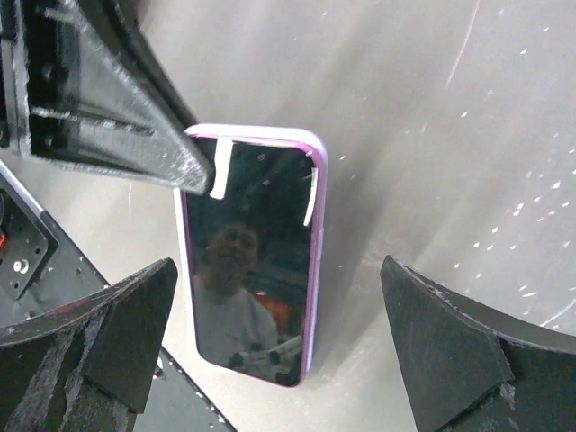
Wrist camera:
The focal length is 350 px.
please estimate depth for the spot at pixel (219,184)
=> About 17.0 cm
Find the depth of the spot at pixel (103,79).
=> About 14.9 cm
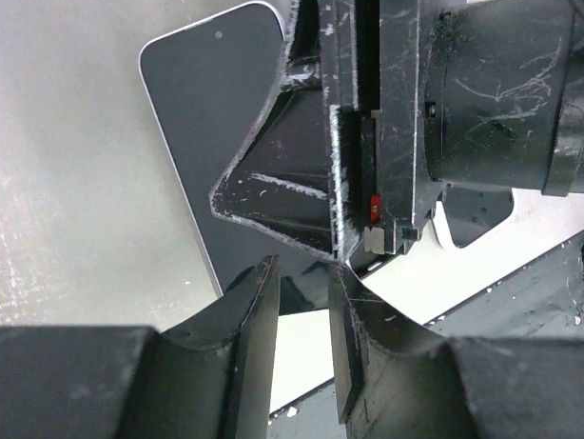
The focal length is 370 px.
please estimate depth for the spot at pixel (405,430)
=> About 4.0 cm
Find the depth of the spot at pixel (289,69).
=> About 11.8 cm
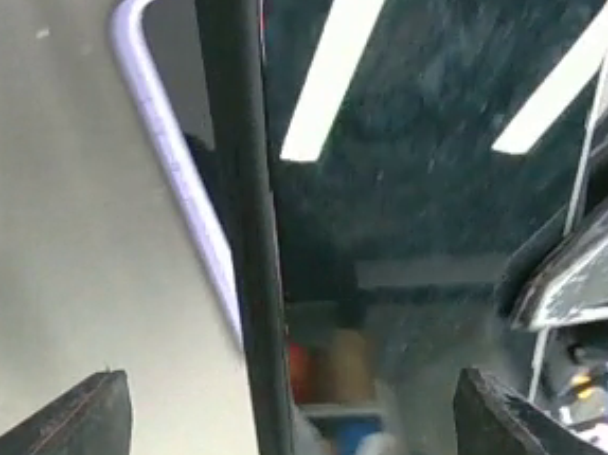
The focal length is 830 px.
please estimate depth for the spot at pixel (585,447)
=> About 10.4 cm
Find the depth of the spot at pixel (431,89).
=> About 13.0 cm
